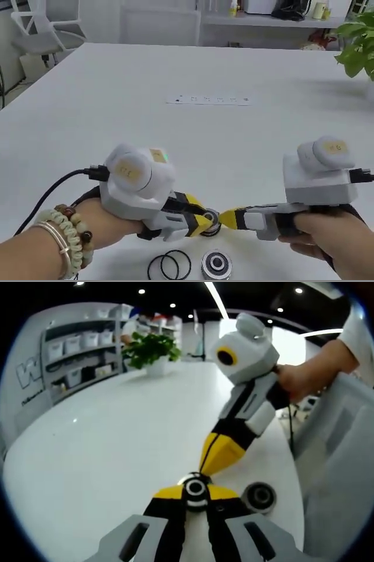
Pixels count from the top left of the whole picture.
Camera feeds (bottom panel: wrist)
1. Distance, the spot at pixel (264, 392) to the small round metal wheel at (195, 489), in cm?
distance from the spot at pixel (264, 392) to the small round metal wheel at (195, 489) is roughly 12.0 centimeters
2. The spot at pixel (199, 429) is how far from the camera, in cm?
The spot at pixel (199, 429) lies at roughly 24.5 centimeters from the camera.
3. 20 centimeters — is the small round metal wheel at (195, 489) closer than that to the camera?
yep
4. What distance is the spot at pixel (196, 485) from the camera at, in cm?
The depth of the spot at pixel (196, 485) is 12.3 centimeters.
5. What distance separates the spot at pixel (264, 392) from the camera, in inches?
The spot at pixel (264, 392) appears at a camera distance of 4.2 inches.
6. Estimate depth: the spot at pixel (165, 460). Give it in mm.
Seen from the camera, the spot at pixel (165, 460) lies at a depth of 179 millimeters.
